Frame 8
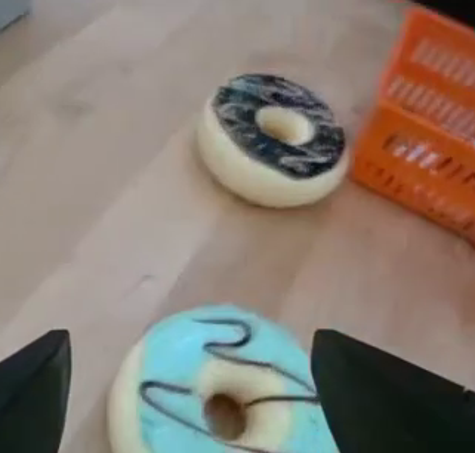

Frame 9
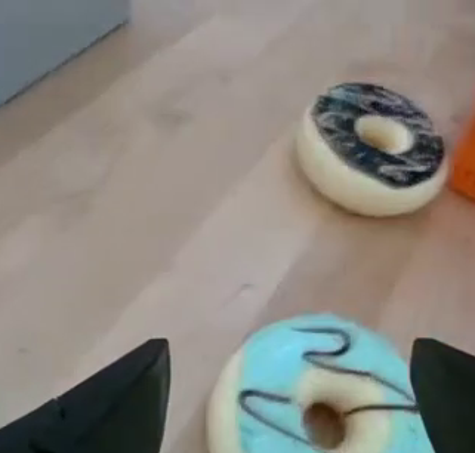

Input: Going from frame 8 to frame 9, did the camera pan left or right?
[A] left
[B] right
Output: [A] left
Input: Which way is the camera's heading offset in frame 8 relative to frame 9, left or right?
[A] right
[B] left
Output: [A] right
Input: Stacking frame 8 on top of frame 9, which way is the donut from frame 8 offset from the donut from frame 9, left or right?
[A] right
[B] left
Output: [B] left
